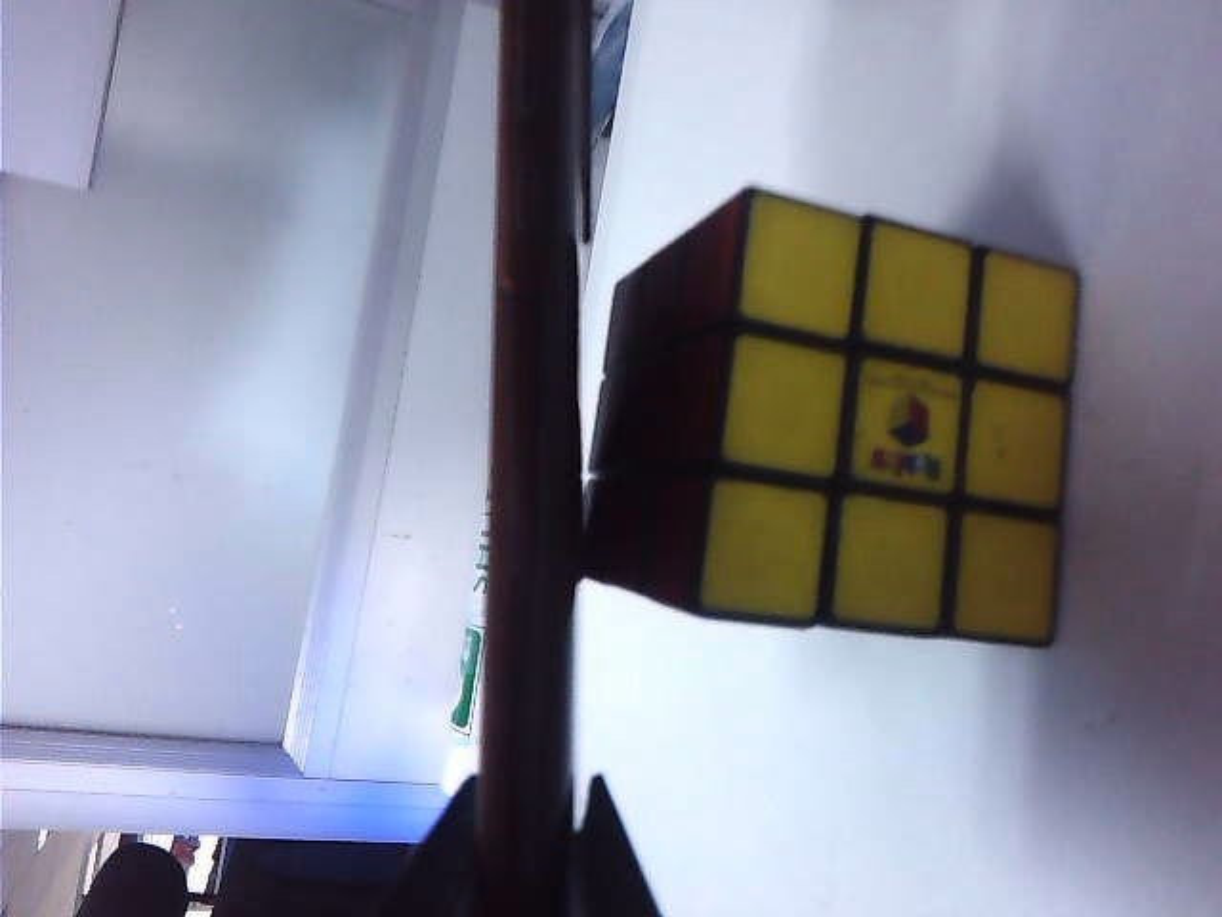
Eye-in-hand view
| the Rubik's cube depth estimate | 11.7 centimetres |
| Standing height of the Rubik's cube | 6.0 centimetres |
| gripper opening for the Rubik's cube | 7.7 centimetres |
